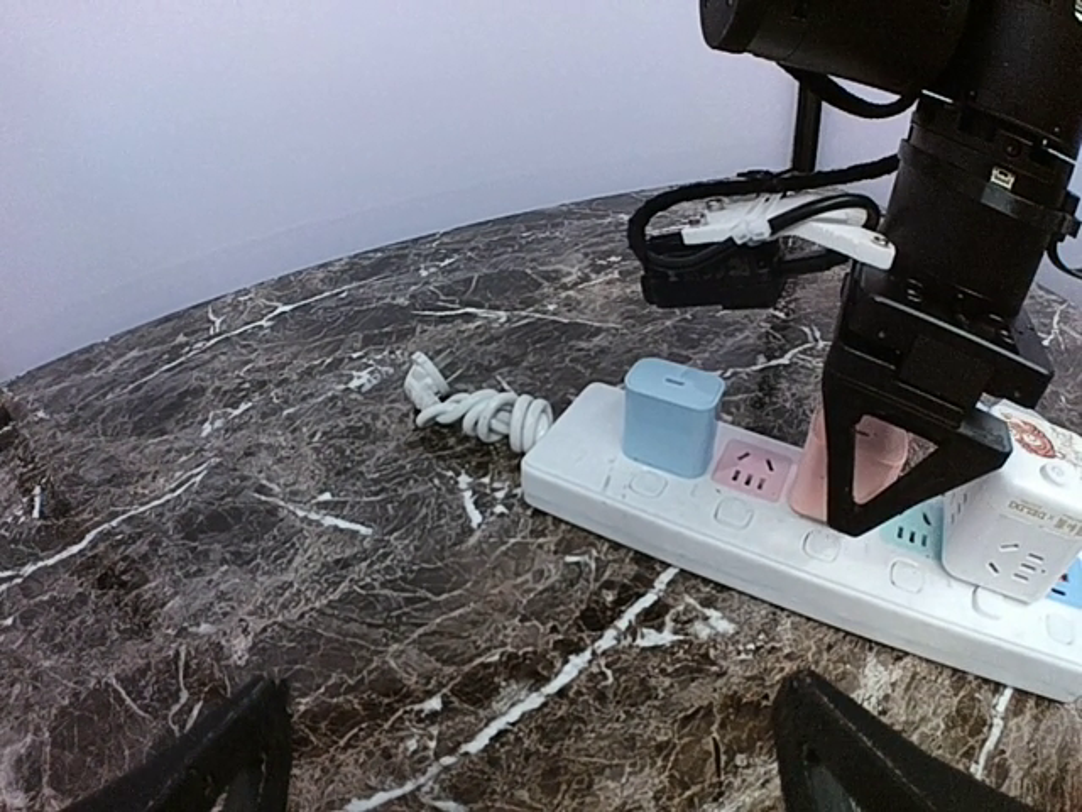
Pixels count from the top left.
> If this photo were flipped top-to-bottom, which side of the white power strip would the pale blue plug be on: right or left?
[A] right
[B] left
[B] left
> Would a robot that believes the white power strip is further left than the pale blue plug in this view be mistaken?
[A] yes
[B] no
[A] yes
